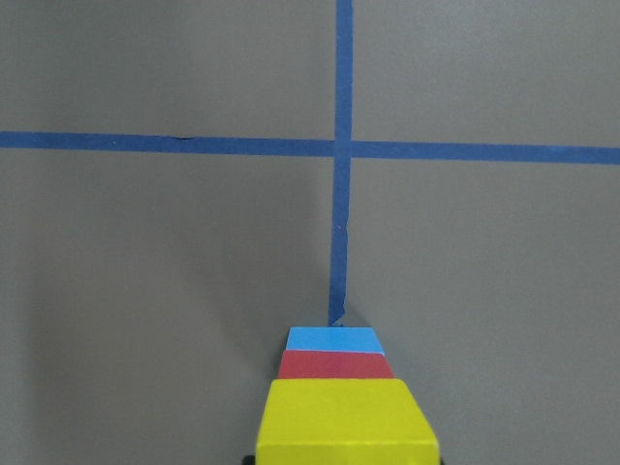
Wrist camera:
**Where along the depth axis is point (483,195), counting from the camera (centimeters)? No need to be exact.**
27cm

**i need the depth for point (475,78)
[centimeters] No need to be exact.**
26cm

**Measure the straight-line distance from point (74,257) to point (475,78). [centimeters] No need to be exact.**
26cm

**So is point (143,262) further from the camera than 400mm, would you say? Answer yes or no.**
no

